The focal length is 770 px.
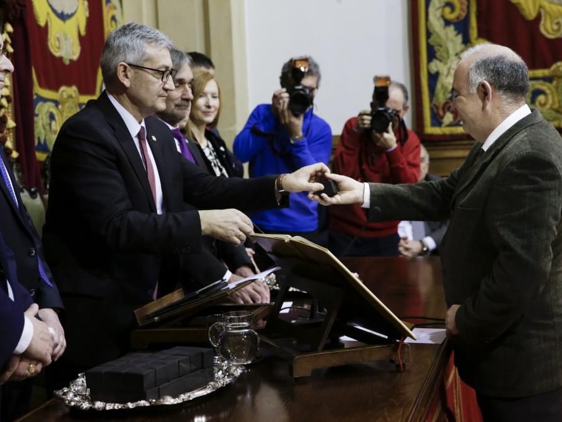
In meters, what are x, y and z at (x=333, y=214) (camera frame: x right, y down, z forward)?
(0.30, 0.02, 4.34)

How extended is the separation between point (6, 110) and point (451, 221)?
1934mm

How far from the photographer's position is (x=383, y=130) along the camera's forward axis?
13.1ft

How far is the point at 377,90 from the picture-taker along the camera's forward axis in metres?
4.00

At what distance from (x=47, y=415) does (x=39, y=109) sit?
237 cm

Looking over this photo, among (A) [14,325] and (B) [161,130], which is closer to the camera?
(A) [14,325]

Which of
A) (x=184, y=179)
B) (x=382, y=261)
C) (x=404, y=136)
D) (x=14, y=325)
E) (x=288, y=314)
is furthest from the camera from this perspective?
(x=404, y=136)

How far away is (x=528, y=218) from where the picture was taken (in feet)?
6.08

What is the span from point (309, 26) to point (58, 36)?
221 cm

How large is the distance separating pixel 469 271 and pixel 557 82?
3578 millimetres

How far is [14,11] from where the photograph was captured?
312 cm

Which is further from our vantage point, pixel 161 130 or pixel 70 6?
pixel 70 6

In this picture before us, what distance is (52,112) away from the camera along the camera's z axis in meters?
3.77

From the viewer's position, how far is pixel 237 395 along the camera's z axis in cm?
163

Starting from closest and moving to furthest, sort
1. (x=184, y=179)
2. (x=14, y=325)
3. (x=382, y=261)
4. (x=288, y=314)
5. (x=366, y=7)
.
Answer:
(x=14, y=325) → (x=288, y=314) → (x=184, y=179) → (x=382, y=261) → (x=366, y=7)

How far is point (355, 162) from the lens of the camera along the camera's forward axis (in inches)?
165

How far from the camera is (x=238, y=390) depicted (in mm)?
1654

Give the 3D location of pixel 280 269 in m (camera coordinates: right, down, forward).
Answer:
(0.00, 0.16, 2.11)

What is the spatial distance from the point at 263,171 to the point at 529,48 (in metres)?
2.29

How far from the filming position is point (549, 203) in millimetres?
1845

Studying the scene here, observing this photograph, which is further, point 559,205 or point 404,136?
point 404,136

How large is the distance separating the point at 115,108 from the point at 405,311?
1.11 m

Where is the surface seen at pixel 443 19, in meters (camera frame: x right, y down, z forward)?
(1.13, -1.33, 5.32)
